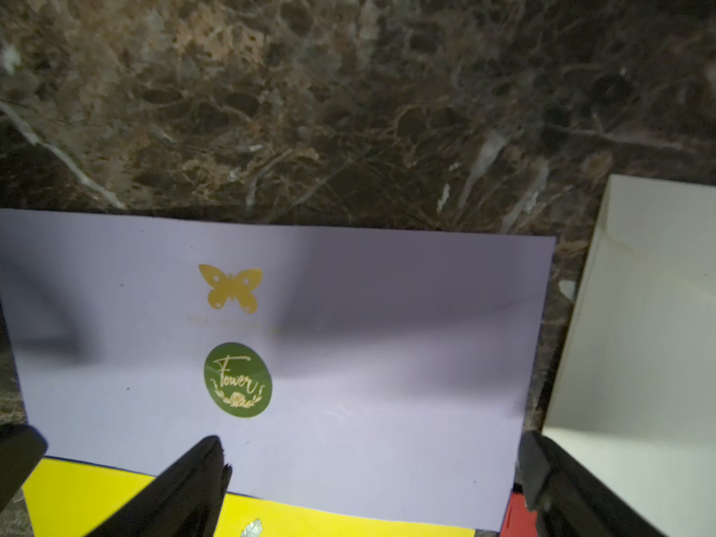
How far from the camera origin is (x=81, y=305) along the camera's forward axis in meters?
0.131

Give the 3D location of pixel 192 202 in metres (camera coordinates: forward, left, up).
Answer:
(0.114, 0.060, 0.022)

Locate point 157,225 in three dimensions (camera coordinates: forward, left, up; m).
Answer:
(0.118, 0.076, 0.015)

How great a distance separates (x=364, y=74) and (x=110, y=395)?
16.2 cm

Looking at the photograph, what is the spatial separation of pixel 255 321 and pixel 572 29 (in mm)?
134

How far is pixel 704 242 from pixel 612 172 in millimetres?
34

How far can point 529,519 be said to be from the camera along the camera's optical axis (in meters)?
0.113

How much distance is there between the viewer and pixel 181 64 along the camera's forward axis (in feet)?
0.346

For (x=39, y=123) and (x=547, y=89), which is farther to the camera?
(x=39, y=123)

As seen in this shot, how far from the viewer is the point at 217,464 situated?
88mm

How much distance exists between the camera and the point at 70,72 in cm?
11.3

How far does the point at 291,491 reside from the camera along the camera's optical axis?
130 millimetres

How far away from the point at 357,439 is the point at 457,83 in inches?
4.88

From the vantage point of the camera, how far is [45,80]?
4.54 inches

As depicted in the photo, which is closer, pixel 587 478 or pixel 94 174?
pixel 587 478

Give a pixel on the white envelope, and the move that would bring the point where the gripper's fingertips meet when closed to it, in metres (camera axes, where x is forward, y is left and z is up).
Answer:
(691, 325), offset (-0.003, -0.102, 0.036)

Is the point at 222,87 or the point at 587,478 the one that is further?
the point at 222,87

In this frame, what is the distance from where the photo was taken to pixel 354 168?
0.333 ft
